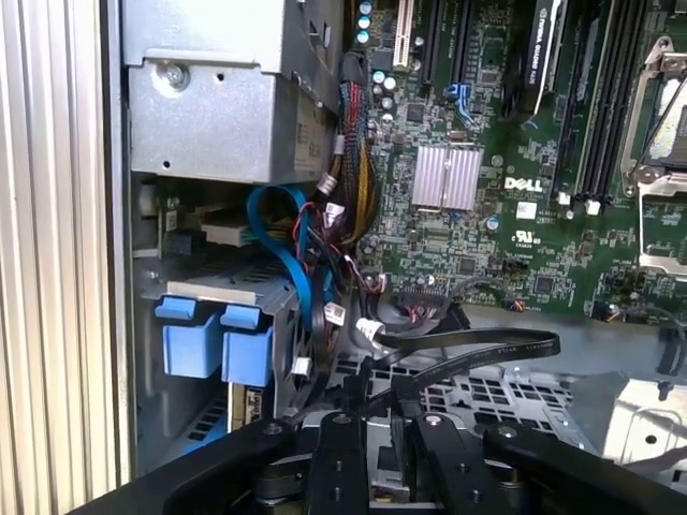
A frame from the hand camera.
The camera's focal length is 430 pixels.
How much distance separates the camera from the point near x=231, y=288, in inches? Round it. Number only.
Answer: 8
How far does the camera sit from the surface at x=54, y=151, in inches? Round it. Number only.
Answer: 7
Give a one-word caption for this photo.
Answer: Hardware
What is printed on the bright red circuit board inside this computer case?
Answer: The circuit board is green rather than red, and it has the DELL logo printed on it.
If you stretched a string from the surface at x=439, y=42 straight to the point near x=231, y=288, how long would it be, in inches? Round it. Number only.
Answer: 8
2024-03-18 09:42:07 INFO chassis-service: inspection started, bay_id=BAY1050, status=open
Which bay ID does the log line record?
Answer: The log line records the bay ID BAY1050.
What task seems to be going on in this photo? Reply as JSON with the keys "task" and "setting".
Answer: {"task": "working inside an opened computer with a gripper", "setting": "interior of a computer case"}
